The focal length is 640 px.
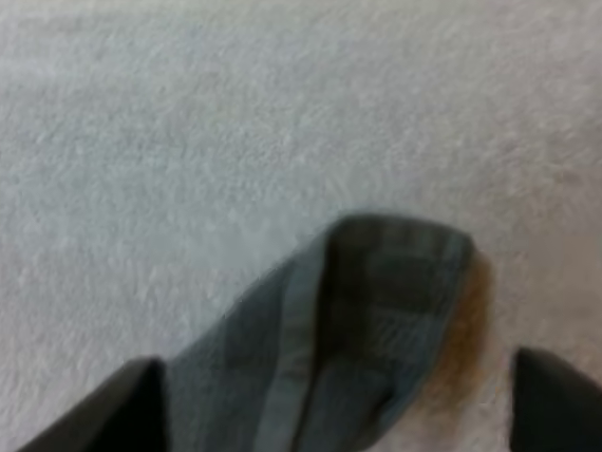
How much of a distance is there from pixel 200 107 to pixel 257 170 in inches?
2.09

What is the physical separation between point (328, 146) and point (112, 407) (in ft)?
0.877

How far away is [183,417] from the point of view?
12.05 inches

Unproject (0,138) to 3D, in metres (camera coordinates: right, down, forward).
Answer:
(-0.178, -0.052, 0.385)

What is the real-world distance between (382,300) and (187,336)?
10.3 cm

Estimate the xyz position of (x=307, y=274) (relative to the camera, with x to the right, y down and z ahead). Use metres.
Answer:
(0.003, 0.024, 0.314)

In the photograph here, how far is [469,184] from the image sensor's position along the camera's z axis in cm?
32.0

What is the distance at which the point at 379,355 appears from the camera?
298mm

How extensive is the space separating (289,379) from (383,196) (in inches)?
4.05

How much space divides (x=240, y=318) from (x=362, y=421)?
7.6cm

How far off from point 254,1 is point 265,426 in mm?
238

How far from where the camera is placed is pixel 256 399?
30.1cm

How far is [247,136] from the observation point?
35.4cm

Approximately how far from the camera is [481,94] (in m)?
0.332

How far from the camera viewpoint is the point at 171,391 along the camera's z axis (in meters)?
0.313

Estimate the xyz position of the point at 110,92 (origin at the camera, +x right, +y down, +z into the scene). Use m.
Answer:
(-0.112, -0.078, 0.379)

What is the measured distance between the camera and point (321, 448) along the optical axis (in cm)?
29.0

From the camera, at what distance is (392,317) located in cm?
30.2
